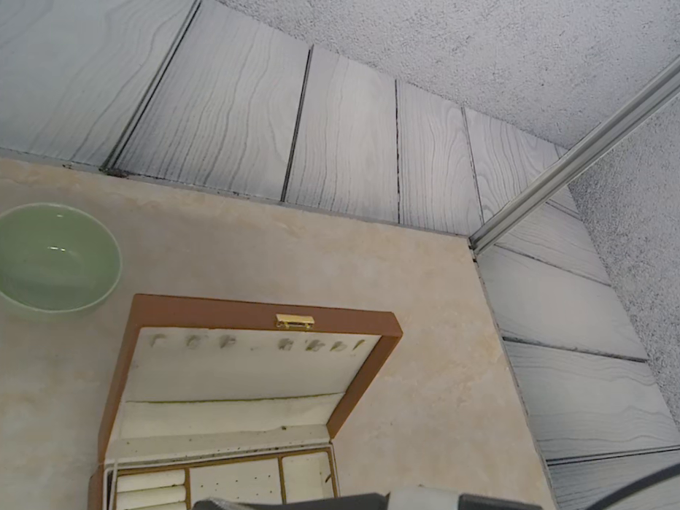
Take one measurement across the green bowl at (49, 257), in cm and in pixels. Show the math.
Actual size: about 10.3 cm
Edge pixels: (49, 203), (49, 313)
Size in pixels = 313 - 203 = 110 px
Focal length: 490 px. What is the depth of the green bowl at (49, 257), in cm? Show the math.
Depth = focal length * actual size / size in pixels = 490 * 10.3 / 110 = 45.9 cm
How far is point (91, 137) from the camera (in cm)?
58.2
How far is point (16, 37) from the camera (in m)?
0.476
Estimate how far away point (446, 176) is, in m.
0.843
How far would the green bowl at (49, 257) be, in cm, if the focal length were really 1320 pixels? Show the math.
Depth = focal length * actual size / size in pixels = 1320 * 10.3 / 110 = 123.6 cm
